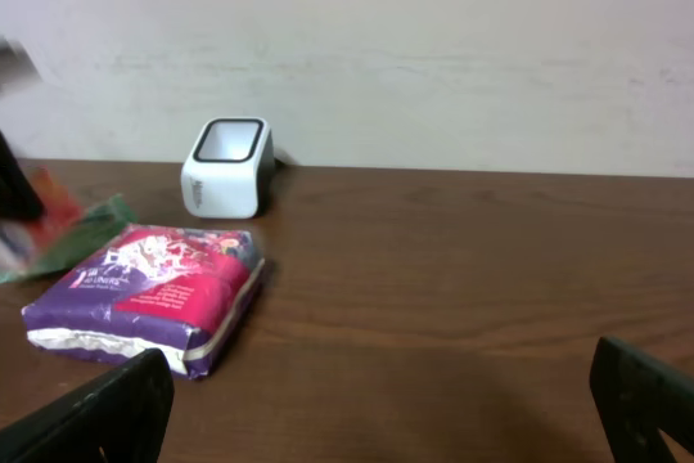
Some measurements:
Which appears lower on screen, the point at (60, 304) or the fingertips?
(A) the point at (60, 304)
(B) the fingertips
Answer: (B) the fingertips
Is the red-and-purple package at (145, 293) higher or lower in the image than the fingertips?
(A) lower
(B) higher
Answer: (B) higher
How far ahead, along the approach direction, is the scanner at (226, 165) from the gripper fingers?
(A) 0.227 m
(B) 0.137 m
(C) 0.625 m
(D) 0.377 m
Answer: (D) 0.377 m
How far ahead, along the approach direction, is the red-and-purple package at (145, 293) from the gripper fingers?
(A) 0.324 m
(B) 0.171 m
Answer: (B) 0.171 m
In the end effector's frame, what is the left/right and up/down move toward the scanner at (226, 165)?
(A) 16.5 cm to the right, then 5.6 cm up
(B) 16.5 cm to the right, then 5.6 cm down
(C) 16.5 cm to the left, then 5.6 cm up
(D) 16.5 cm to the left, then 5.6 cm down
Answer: (D) 16.5 cm to the left, then 5.6 cm down
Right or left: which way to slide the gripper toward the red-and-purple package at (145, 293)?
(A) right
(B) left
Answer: (B) left
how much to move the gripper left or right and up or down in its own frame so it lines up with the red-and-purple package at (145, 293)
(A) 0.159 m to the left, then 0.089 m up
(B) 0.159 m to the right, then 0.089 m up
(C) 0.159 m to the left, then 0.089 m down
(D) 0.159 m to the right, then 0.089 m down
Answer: (C) 0.159 m to the left, then 0.089 m down
